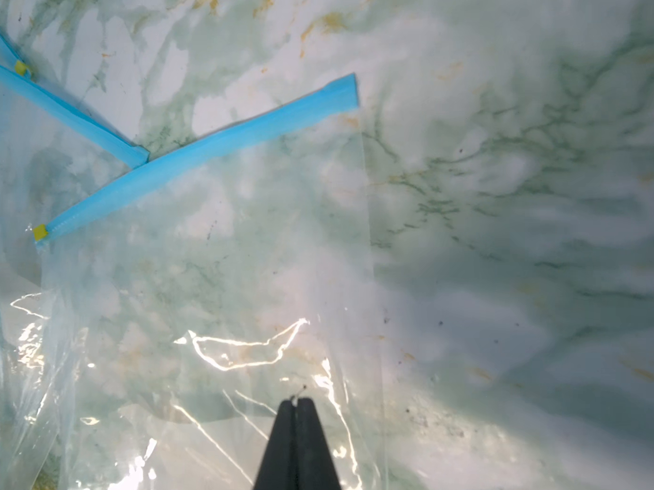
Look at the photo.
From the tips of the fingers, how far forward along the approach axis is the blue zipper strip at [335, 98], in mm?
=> 87 mm in the pointing direction.
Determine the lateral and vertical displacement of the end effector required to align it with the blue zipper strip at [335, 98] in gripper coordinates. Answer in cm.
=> Shift 2.0 cm to the right and 7.7 cm up.
